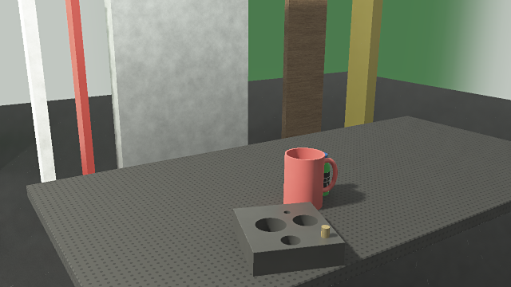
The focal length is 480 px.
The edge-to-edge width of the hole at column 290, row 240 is 3.2 cm.
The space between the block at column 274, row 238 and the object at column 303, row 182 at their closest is 4.2 cm.
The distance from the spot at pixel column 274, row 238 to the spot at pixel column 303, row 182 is 20.4 cm.
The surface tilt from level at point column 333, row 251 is 90 deg.
